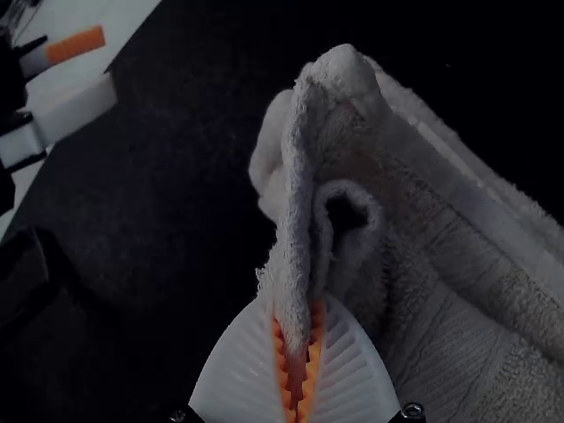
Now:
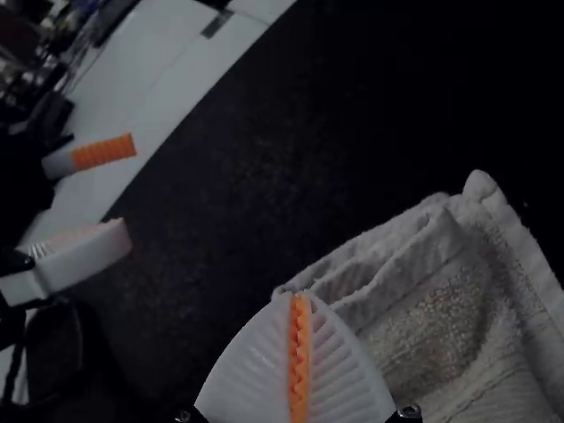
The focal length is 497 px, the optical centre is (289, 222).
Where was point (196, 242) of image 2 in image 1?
[146, 146]
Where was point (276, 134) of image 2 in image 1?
[215, 42]
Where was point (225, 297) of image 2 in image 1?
[178, 187]
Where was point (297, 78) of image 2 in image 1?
out of view
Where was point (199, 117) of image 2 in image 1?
[140, 41]
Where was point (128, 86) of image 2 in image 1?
[68, 31]
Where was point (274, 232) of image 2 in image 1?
[220, 122]
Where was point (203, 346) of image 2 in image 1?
[160, 236]
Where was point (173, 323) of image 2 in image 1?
[129, 223]
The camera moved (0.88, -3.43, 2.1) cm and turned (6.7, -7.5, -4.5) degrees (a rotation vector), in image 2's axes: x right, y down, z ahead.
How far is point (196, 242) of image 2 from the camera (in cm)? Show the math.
Match in image 1: (146, 146)
Lens distortion: too large to triangulate
Depth by eye ≈ 33.5 cm
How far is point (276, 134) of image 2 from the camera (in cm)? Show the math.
Match in image 1: (215, 42)
Lens distortion: too large to triangulate
Depth by eye ≈ 33.3 cm
